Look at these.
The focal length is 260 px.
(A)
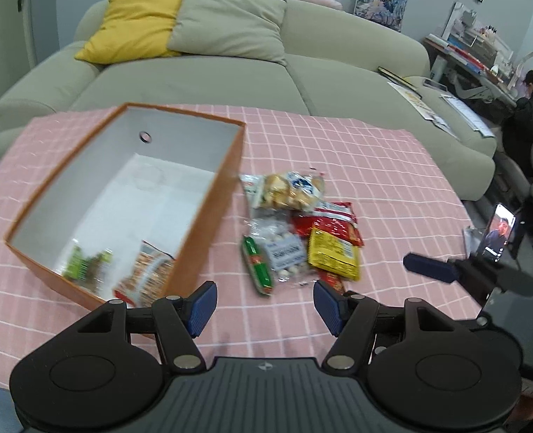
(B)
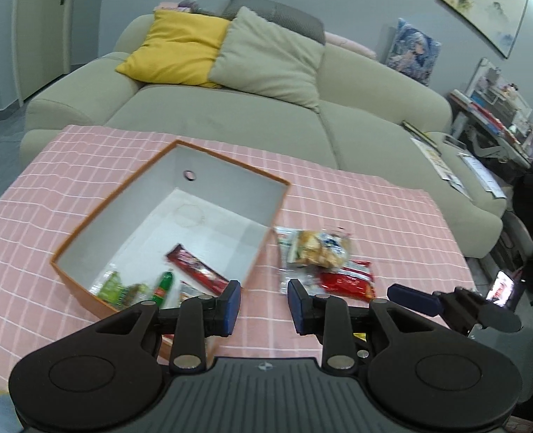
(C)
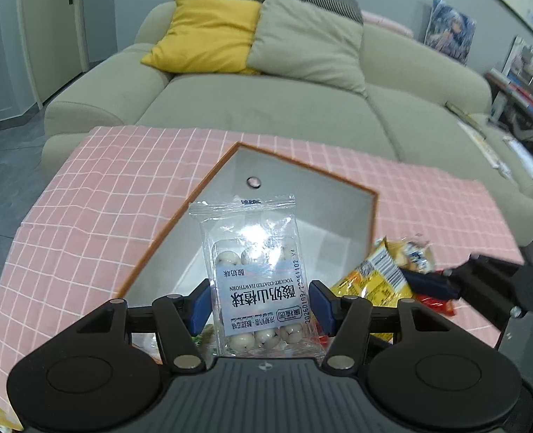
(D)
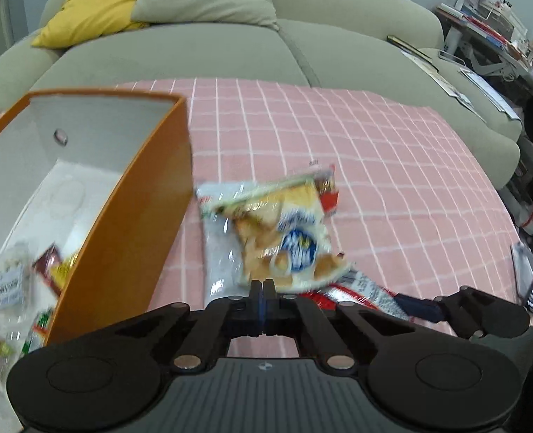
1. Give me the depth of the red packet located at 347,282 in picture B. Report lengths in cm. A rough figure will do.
42
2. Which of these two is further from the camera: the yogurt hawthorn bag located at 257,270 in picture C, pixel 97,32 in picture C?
pixel 97,32 in picture C
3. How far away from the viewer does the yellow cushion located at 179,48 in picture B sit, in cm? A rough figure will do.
84
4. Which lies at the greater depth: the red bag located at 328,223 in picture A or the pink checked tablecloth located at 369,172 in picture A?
pink checked tablecloth
